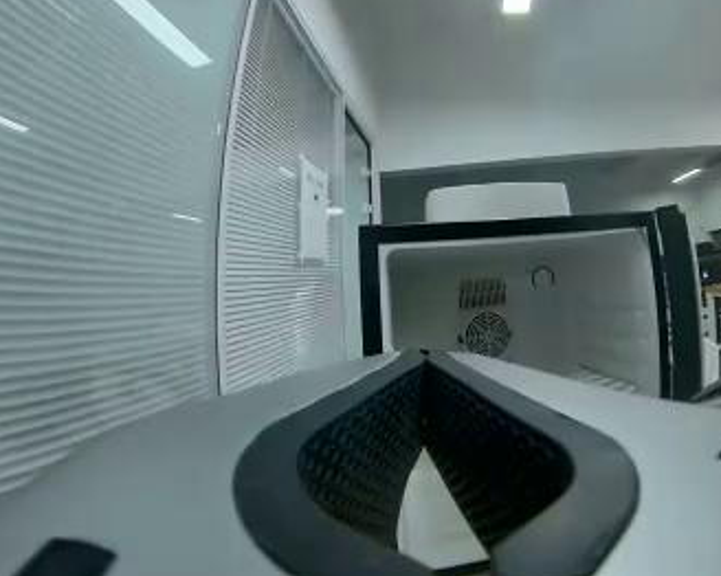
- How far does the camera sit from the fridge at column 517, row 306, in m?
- 0.58 meters.
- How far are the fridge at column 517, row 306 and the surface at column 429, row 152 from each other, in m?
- 2.49 meters.
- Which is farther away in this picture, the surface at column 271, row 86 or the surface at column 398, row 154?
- The surface at column 398, row 154.
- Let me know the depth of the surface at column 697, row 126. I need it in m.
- 1.98 meters.
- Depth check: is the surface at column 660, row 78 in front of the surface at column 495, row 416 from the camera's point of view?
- No.
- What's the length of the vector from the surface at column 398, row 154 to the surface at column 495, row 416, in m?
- 2.97 meters.
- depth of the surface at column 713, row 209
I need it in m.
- 2.80 meters.
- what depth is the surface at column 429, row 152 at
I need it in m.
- 2.72 meters.
